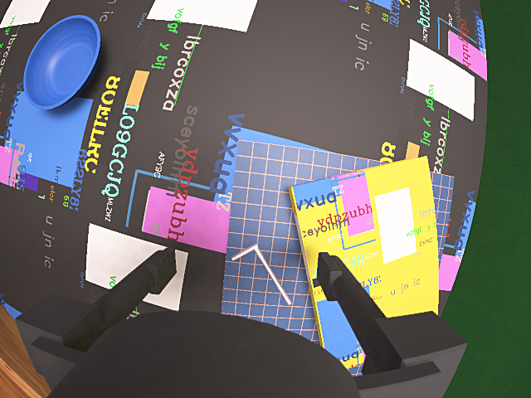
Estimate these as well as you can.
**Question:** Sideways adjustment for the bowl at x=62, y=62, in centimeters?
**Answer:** left 18.2 centimeters

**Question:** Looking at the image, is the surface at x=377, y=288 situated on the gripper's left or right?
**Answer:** right

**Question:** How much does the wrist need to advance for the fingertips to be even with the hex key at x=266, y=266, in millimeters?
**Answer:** 46 millimeters

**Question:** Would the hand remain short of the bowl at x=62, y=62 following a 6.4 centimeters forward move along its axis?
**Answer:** no

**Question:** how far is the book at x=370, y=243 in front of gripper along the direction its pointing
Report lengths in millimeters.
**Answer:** 39 millimeters

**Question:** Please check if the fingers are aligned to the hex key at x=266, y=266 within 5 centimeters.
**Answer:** yes

